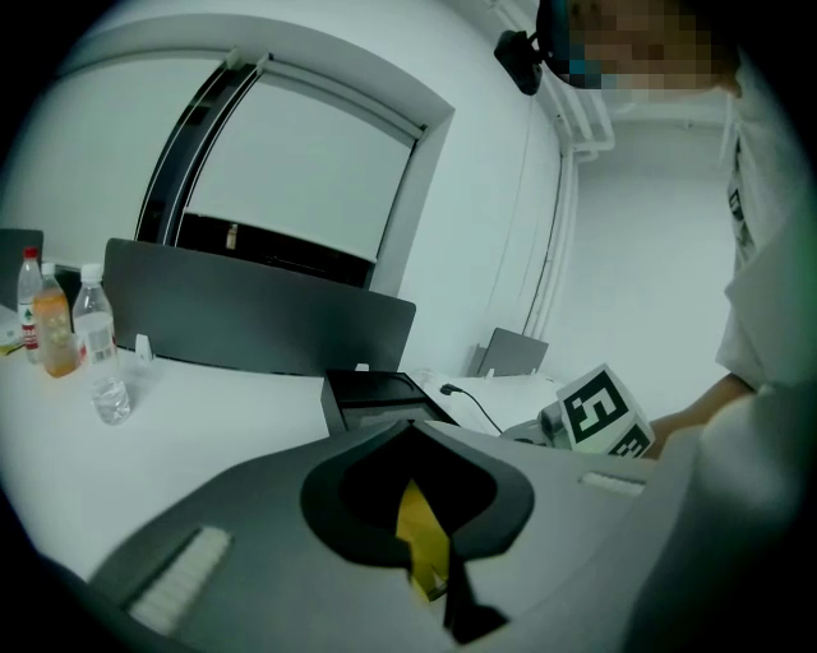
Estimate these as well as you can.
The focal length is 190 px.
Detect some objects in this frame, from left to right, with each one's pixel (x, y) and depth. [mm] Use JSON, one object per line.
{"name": "black box", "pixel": [350, 399], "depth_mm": 309}
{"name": "dark grey desk divider", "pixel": [508, 353], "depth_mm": 905}

